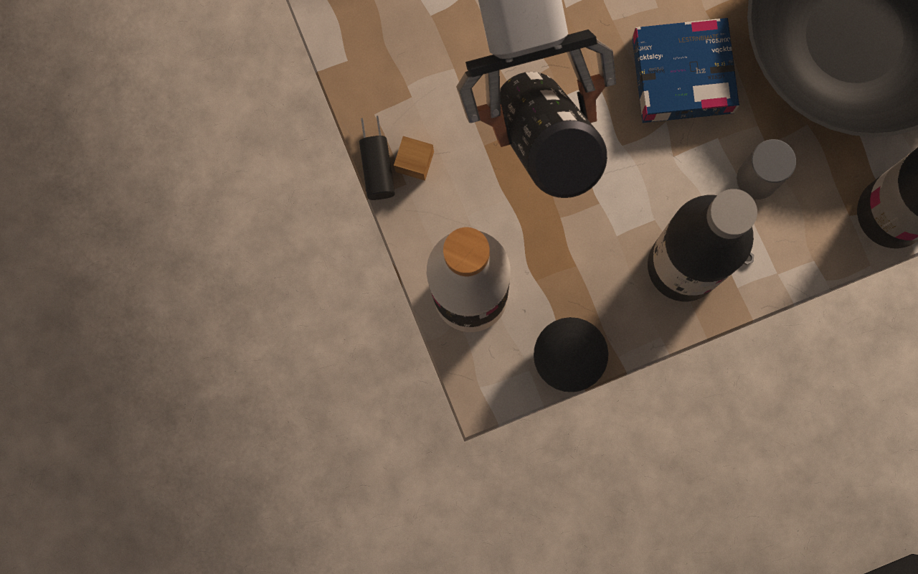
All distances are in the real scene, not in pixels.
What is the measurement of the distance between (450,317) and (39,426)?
43.70 inches

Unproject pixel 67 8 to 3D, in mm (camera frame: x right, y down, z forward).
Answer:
(-578, -412, 2066)

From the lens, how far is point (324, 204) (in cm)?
201.8

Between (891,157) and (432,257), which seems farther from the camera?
(891,157)

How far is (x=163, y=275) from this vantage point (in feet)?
6.591

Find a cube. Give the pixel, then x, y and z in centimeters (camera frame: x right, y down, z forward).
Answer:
[414,158], at (-3.6, -10.4, 112.4)

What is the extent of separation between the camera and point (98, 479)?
197.2 centimetres

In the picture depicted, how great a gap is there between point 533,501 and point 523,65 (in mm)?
933

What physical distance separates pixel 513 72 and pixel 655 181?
0.487 feet

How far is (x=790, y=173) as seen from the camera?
1074 millimetres

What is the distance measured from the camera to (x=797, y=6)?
1154 millimetres

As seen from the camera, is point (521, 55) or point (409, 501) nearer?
point (521, 55)

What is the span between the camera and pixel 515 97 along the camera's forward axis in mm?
980

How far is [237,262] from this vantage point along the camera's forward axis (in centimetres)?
200.9

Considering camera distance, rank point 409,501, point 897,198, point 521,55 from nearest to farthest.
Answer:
point 521,55
point 897,198
point 409,501

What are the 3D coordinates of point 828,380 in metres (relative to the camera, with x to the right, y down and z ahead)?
(0.521, 0.132, 1.969)

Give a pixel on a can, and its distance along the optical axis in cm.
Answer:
[552, 135], 90.0 cm

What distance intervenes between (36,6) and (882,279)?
129.4cm

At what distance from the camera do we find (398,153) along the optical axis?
3.691ft
